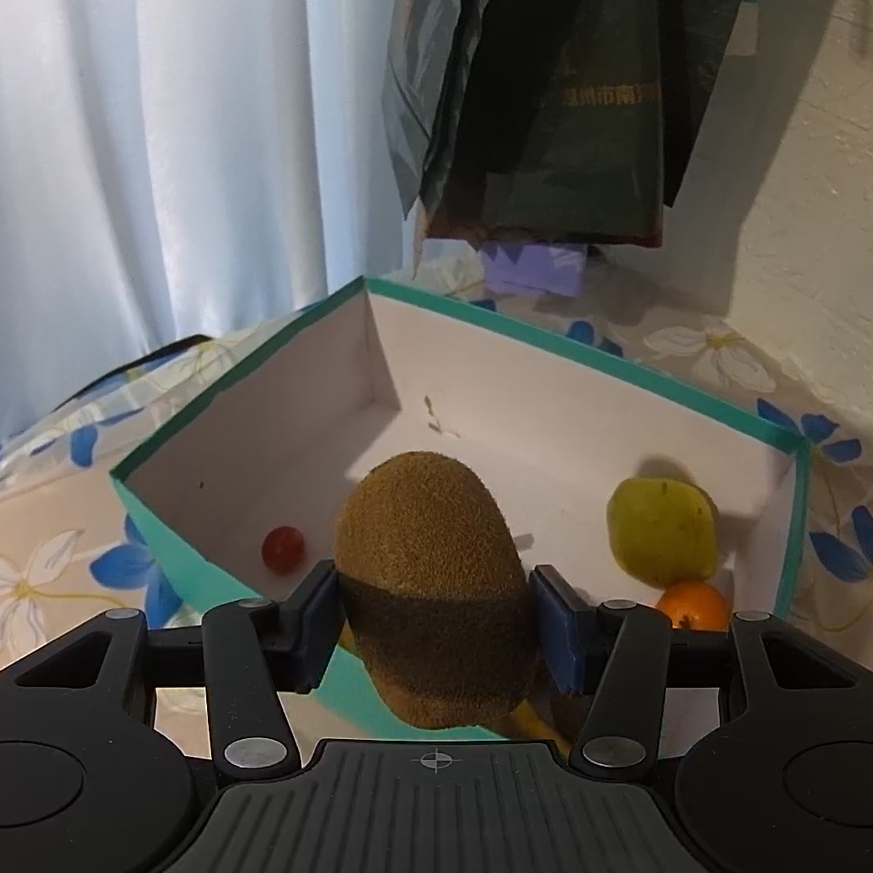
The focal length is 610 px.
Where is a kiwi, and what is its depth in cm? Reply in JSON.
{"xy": [434, 581], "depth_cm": 12.9}
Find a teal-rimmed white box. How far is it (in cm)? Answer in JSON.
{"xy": [380, 372], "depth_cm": 42.6}
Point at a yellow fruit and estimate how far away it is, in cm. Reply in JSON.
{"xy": [659, 522], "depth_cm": 30.5}
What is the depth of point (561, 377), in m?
0.343
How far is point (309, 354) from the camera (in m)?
0.365
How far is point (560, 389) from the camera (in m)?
0.348
